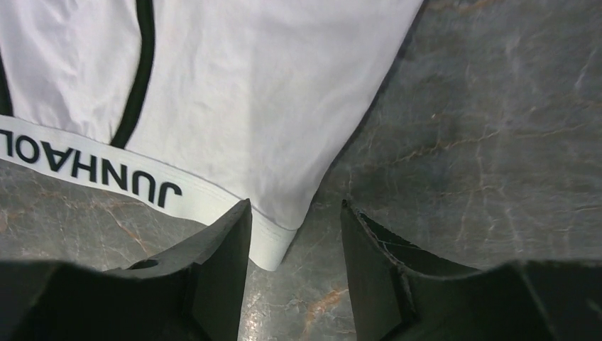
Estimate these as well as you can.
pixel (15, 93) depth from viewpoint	20.9 cm
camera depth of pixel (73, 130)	20.1 cm
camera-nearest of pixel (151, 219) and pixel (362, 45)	pixel (362, 45)
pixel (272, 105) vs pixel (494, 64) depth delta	3.2 cm
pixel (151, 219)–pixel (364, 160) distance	14.2 cm
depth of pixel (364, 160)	14.9 cm
